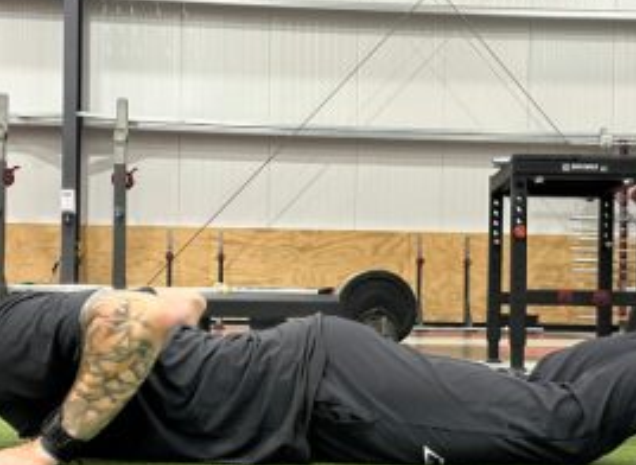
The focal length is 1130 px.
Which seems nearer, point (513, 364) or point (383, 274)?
point (513, 364)

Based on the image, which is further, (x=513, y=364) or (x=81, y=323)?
(x=513, y=364)

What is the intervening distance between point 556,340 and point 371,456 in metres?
7.59

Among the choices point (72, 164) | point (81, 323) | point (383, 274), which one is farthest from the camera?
point (72, 164)

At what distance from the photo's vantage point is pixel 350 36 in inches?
424

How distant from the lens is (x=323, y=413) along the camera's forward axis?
94.7 inches

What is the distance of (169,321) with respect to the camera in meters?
2.18

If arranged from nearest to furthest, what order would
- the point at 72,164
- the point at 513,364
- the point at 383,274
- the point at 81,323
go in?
the point at 81,323, the point at 513,364, the point at 383,274, the point at 72,164

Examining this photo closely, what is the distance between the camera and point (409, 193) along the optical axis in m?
10.8

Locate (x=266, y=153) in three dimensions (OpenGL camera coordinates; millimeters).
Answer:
(-473, 743, -10728)

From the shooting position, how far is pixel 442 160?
10.8 m

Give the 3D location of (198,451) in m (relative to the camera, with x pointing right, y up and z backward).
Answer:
(-0.27, -0.49, -2.52)

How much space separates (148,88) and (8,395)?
857 cm

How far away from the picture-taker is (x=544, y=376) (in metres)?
2.56

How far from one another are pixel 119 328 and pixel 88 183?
28.5 feet

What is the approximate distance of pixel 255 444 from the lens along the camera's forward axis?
250 cm

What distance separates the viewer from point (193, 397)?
244 centimetres

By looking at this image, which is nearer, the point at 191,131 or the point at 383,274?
the point at 383,274

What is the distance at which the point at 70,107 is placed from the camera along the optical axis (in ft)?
33.7

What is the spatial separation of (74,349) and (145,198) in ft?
28.1

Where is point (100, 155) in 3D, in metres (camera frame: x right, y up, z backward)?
(-2.00, 0.71, -10.62)

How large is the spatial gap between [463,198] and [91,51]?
3755 millimetres

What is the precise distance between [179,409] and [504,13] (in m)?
8.90
